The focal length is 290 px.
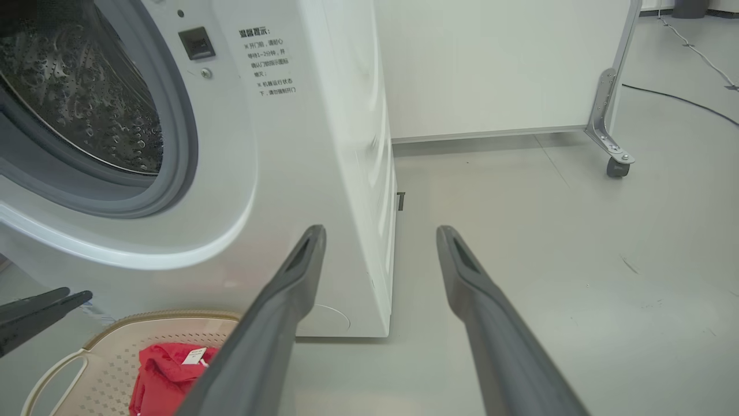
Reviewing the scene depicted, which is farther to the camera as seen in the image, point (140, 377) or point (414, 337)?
point (414, 337)

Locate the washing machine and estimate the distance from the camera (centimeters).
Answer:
(288, 144), 24.6 centimeters

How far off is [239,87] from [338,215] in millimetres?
142

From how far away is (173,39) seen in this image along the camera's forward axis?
8.50 inches

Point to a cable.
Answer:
[703,107]

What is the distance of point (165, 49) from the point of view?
22.1cm

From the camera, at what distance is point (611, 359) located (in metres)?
0.408

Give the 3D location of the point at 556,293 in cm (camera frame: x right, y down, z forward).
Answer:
(34.3, 12.2, 50.5)

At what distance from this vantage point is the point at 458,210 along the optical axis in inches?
28.27

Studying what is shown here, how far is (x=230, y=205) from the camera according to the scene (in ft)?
1.046

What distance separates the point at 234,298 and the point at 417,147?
0.802 m

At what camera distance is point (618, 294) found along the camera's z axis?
1.581 feet

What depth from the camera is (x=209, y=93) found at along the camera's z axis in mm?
240

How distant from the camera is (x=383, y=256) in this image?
46.7 cm

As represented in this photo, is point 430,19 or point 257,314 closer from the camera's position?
point 257,314

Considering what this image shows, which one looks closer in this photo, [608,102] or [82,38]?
[82,38]

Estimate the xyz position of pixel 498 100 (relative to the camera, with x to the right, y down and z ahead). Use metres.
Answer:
(0.356, -0.341, 0.762)

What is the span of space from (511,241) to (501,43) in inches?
18.67

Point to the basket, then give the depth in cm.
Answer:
(118, 327), 41.8 cm

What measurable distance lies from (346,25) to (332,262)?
25.9 cm
